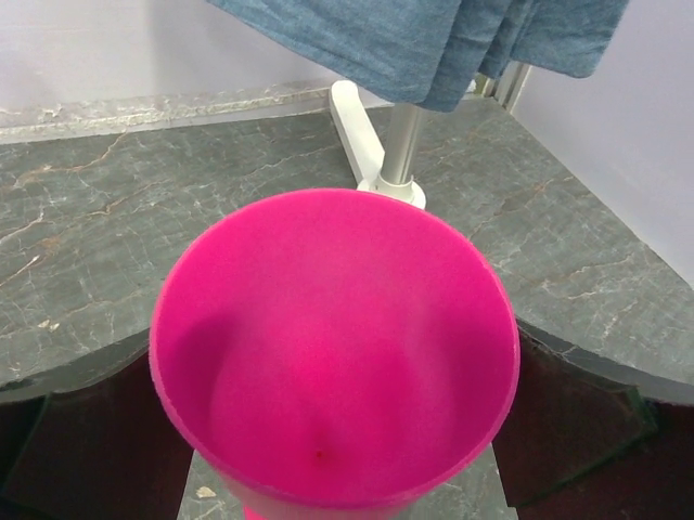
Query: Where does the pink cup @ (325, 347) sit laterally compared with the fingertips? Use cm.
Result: It's 0.5 cm to the left.
